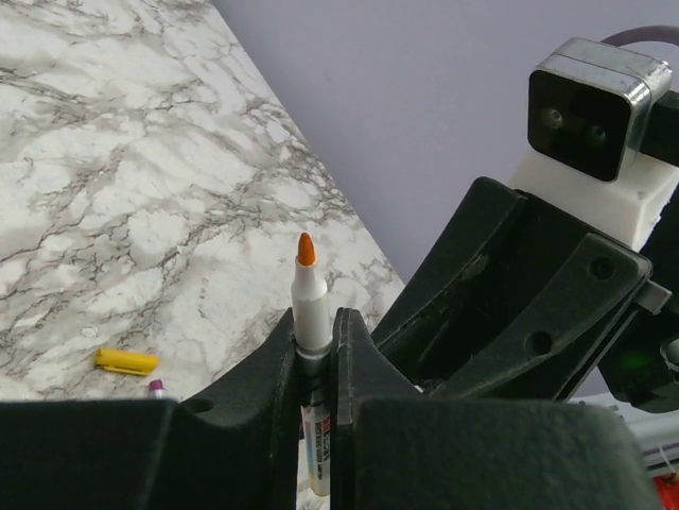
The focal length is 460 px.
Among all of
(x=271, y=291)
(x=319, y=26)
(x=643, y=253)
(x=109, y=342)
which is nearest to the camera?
(x=643, y=253)

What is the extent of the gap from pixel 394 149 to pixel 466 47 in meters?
0.178

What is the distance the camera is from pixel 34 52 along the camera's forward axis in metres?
0.414

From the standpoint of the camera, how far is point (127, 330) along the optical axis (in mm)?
340

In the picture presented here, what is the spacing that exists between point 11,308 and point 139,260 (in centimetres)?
10.5

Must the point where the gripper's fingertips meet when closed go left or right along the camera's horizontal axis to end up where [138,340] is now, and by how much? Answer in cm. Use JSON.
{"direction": "left", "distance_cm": 14.4}

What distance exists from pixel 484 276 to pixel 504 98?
55.4 centimetres

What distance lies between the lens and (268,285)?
0.491 metres

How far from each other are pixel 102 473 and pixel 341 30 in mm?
780

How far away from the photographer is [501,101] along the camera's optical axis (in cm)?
65.6

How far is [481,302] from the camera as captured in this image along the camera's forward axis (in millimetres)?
185

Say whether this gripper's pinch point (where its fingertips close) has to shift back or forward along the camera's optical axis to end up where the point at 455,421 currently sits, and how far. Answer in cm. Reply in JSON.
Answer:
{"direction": "back", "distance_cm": 11.5}

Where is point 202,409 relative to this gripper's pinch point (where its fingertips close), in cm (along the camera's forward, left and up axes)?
(-7.7, 1.6, -0.4)

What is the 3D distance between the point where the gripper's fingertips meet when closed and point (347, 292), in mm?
456

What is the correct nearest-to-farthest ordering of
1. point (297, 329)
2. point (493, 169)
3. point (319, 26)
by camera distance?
point (297, 329) → point (493, 169) → point (319, 26)

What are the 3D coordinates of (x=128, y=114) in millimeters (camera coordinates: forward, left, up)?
(465, 213, 142)

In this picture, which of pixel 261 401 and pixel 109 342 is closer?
pixel 261 401

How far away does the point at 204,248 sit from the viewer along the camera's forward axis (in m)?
0.445

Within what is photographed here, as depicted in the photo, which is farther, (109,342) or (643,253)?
(109,342)

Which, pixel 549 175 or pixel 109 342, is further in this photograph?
pixel 109 342

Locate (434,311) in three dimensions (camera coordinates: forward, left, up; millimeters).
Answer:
(175, -36, -22)

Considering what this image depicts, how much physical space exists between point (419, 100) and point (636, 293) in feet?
1.969

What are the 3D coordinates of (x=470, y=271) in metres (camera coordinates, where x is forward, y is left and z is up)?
(0.178, -0.051, -0.006)

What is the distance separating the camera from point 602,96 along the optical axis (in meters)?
0.152

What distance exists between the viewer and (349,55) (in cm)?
72.6

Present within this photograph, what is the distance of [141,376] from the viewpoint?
1.083 feet

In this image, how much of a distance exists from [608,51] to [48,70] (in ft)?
1.470
